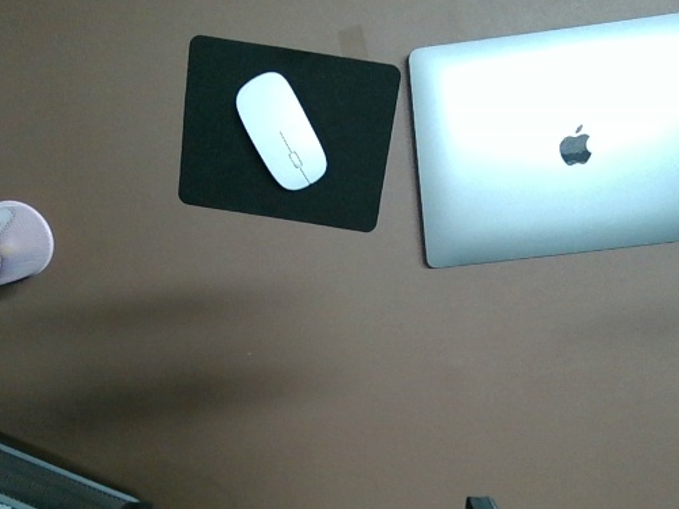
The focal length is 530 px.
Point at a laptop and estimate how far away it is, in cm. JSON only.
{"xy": [569, 140], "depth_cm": 50.8}
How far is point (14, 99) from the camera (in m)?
0.52
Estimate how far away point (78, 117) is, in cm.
52.4
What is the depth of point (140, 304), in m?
0.57
